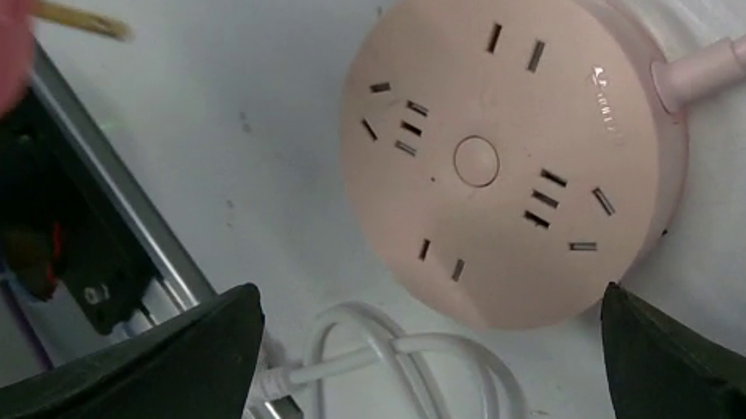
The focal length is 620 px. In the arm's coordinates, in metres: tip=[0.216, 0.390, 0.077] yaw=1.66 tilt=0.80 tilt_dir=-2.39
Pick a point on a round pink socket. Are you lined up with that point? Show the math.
Round pink socket: pixel (510, 170)
Going straight down, the gripper lands at: (497, 259)
Error right in the picture ~ 0.003 m
Error up in the picture ~ 0.026 m
Picture right, in the arm's axes = (cos(yaw), sin(yaw)) = (cos(1.66), sin(1.66)) = (-0.089, 0.996)
Picture up, in the arm's axes = (-sin(yaw), cos(yaw)) = (-0.996, -0.089)
Move = error right * picture right + error up * picture up = 0.003 * (-0.089, 0.996) + 0.026 * (-0.996, -0.089) = (-0.026, 0.001) m
Target = tip + move = (0.216, 0.390) + (-0.026, 0.001) = (0.190, 0.391) m
Length of the move = sqrt((-0.026)**2 + 0.001**2) = 0.026 m
Lined up (within 0.02 m)? 0.026 >= 0.02, so no
